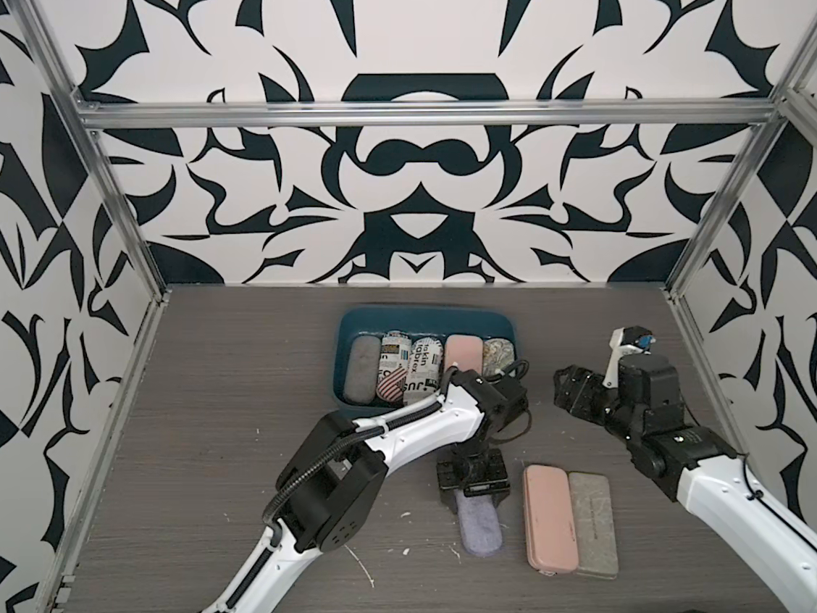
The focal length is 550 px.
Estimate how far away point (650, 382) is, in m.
0.629
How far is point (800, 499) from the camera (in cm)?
92.4
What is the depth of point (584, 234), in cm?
118.5
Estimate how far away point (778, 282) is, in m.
0.969
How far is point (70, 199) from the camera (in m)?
0.965
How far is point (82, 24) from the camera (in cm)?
84.7
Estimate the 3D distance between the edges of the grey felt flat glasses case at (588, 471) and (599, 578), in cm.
16.4
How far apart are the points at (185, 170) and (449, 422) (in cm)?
74.4
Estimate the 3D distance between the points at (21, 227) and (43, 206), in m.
0.071
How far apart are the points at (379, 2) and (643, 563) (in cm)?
95.6
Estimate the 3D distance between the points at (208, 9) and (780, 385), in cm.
112.2
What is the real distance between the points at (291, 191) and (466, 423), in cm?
65.1
